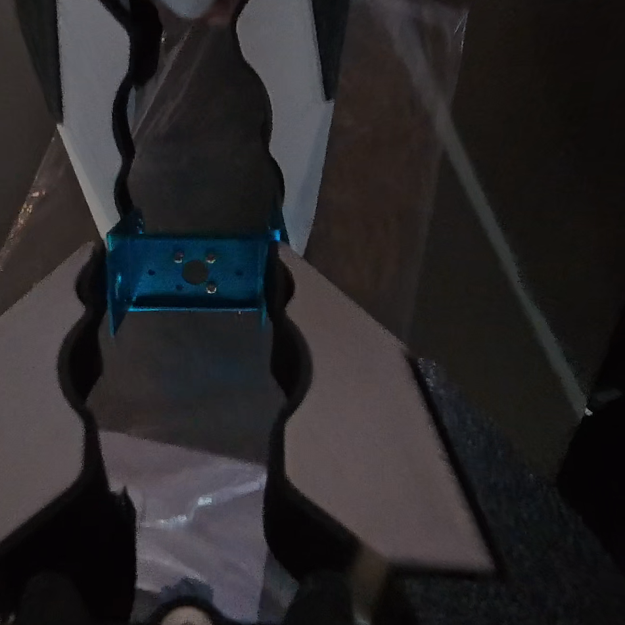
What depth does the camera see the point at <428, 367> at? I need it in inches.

3.9in

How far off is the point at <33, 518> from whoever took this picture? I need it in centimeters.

6.1cm

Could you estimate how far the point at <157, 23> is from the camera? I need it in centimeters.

19.1cm

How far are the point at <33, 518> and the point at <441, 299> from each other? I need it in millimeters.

187mm

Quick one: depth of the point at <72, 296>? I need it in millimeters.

100mm

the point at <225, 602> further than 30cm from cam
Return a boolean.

false

